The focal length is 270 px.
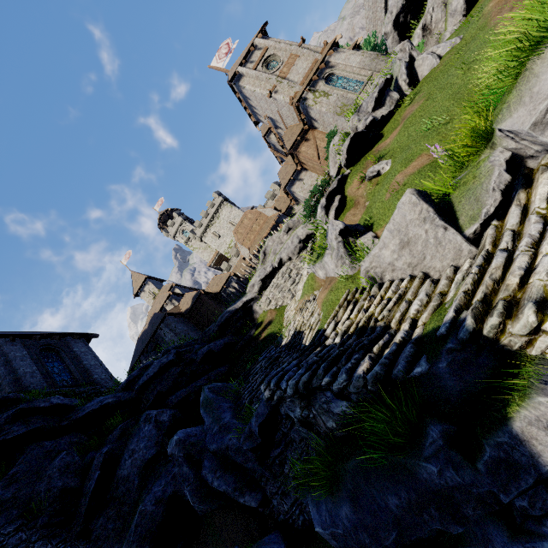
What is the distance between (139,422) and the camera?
13016 millimetres

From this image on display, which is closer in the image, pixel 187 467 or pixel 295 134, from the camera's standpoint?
pixel 187 467

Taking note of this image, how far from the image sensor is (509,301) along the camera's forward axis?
3.37 metres

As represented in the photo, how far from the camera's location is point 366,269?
7.62 meters

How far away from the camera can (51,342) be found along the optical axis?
19484 millimetres

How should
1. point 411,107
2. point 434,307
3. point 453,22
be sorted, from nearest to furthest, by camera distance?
point 434,307, point 411,107, point 453,22

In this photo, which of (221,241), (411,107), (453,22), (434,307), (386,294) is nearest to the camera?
(434,307)

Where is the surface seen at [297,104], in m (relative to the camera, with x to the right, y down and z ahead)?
(2.14, -15.38, 24.92)

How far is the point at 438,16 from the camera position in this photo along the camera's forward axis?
16.7 meters

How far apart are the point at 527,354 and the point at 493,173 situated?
130 inches

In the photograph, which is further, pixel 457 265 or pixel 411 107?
pixel 411 107

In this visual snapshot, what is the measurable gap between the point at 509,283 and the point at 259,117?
35.9 m

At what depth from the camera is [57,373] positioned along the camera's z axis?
17562mm

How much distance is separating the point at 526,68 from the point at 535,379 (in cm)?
473

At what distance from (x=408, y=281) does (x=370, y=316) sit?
3.81 ft

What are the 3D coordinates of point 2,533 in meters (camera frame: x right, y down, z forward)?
(-9.47, 9.08, 9.57)

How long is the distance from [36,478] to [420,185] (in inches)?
714

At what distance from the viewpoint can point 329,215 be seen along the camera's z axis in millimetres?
13250

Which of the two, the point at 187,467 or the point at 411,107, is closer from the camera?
the point at 187,467

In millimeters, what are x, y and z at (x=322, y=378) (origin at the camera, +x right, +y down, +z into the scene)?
(918, 1990, 5199)

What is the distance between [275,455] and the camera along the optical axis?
6.96m

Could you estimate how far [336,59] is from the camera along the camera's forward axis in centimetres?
2473

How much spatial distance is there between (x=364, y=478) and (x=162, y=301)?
114 ft
